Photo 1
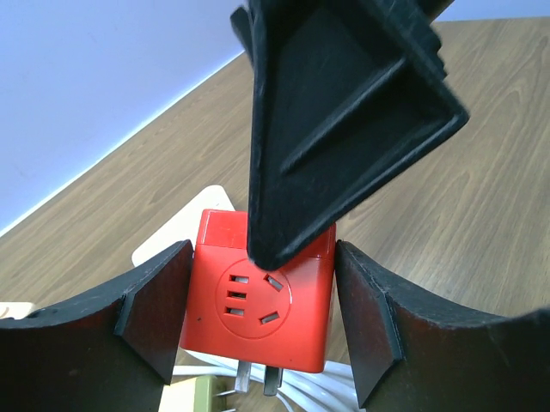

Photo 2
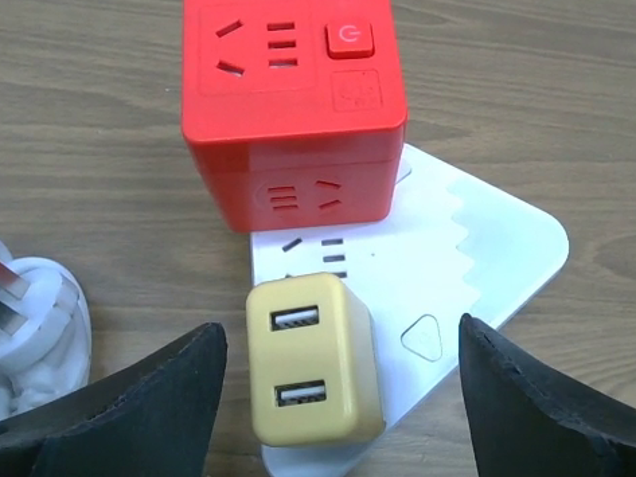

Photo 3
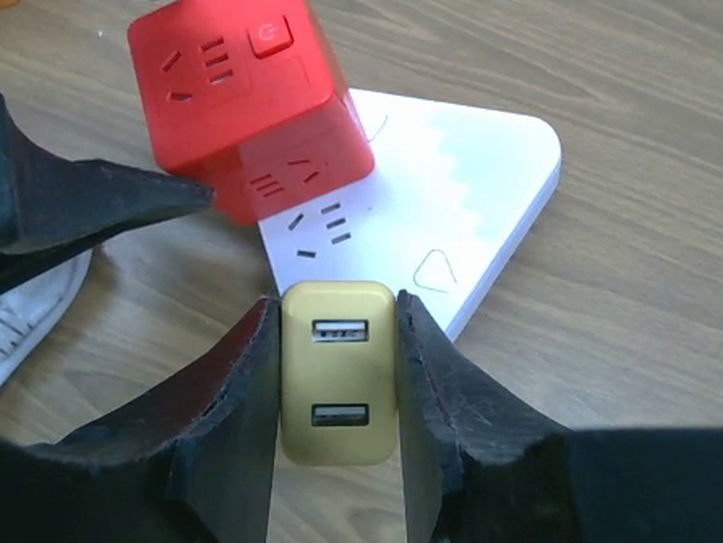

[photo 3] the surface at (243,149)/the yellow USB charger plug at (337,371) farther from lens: The surface at (243,149)
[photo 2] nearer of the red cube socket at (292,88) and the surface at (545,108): The red cube socket at (292,88)
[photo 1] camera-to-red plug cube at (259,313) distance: 128mm
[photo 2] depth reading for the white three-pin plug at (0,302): 160mm
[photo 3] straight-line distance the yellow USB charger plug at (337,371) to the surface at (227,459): 60mm
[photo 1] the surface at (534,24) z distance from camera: 479mm
